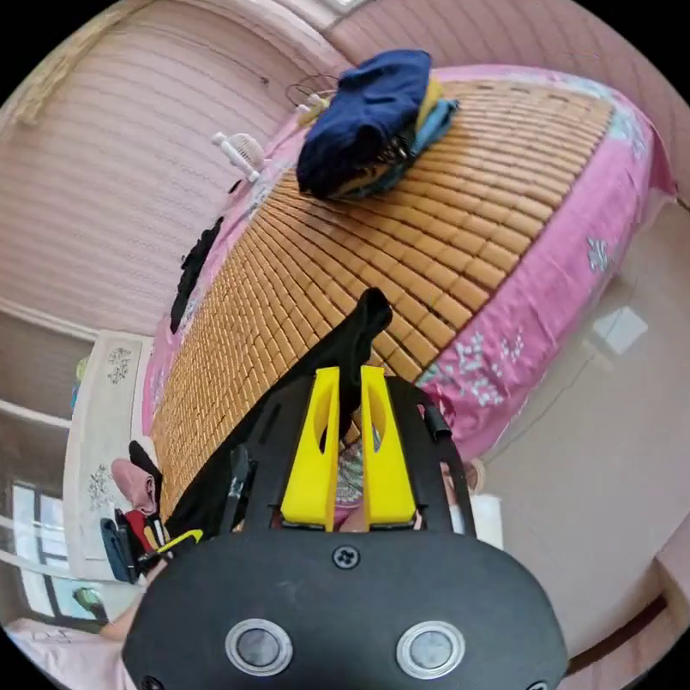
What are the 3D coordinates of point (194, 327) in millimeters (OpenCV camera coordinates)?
(-784, -103, 1113)

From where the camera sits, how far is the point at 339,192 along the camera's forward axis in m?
0.490

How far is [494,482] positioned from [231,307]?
1.134 metres

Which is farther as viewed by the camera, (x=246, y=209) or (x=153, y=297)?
(x=153, y=297)

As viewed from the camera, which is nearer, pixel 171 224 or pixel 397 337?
pixel 397 337

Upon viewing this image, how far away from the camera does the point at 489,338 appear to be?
0.858 feet

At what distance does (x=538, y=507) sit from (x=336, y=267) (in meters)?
0.981

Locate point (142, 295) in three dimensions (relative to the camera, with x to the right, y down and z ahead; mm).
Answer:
(-2171, -588, 2035)

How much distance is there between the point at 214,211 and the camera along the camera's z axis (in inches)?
77.18

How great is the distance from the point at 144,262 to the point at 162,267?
0.206m

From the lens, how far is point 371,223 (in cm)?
44.2

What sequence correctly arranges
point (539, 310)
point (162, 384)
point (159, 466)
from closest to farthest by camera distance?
point (539, 310) < point (159, 466) < point (162, 384)

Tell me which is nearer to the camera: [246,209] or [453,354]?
[453,354]

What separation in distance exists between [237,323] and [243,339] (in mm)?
105

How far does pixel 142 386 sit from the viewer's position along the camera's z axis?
1829 millimetres

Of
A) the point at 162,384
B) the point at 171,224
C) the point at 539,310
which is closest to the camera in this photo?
the point at 539,310

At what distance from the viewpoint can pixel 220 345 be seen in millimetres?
776

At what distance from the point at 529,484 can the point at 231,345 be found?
1122 mm

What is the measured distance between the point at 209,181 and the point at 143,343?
1.856m

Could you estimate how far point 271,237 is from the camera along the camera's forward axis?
75.7 cm

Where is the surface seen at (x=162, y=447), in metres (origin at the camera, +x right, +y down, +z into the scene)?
(-1.072, 0.569, 1.075)

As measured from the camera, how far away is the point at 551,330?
0.240 metres

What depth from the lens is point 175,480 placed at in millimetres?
816
